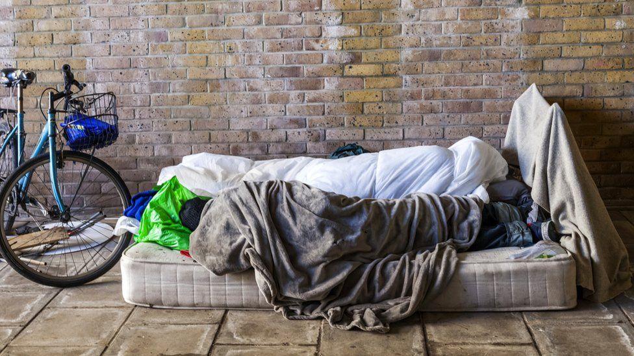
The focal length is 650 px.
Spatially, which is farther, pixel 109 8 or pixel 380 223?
pixel 109 8

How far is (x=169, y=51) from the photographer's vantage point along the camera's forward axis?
4.04 metres

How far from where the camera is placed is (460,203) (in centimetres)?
293

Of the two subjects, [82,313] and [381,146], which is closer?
[82,313]

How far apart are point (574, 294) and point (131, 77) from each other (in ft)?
9.39

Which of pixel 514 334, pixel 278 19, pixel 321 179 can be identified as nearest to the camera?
pixel 514 334

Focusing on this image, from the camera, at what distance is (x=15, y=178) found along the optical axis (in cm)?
310

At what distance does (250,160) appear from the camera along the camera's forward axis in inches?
142

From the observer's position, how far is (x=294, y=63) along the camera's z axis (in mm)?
4020

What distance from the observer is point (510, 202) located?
323 centimetres

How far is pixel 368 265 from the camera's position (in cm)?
275

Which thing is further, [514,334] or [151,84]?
[151,84]

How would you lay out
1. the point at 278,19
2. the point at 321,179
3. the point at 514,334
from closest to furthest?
the point at 514,334 < the point at 321,179 < the point at 278,19

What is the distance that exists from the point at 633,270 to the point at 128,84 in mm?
3082

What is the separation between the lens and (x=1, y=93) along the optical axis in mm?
4211

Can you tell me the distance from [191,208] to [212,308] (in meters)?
0.50

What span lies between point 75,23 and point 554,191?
300 centimetres

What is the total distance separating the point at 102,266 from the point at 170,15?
1.64m

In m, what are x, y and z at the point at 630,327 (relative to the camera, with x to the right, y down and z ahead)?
(1.25, 0.60, 2.58)

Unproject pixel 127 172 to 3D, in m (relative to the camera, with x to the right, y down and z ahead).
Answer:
(-1.24, -0.04, 4.24)

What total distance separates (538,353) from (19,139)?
2748 millimetres

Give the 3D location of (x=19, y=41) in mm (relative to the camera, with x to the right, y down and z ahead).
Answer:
(-1875, -861, 4090)

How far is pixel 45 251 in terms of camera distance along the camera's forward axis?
3.61 m
